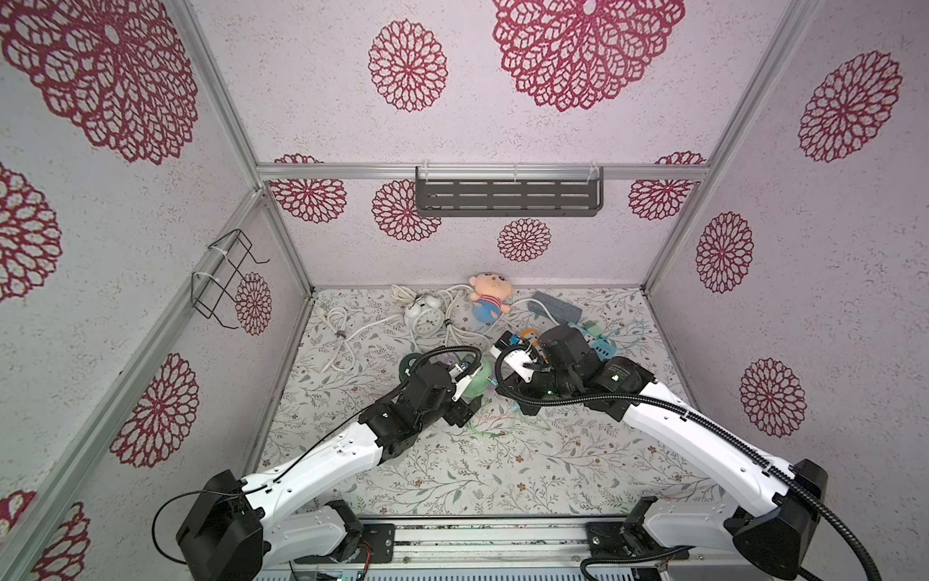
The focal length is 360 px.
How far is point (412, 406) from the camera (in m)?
0.592
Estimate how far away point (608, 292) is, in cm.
123.6
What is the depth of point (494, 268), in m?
1.236
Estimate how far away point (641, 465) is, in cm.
86.5
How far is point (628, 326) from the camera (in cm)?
113.0
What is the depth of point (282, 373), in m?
1.084
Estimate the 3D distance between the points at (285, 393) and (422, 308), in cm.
44.1
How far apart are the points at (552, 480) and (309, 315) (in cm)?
87.7
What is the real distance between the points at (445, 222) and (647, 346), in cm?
71.7
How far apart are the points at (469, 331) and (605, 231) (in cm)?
52.5
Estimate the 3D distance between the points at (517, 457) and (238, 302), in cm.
79.7
